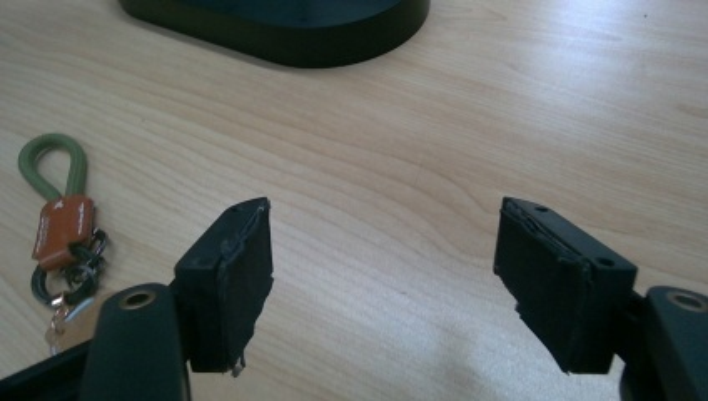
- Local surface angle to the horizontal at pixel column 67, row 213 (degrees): 11 deg
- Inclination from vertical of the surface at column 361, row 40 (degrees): 3 deg
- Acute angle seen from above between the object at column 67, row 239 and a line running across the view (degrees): 57 deg
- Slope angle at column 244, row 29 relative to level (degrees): 86 deg
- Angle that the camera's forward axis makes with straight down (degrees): 34 deg
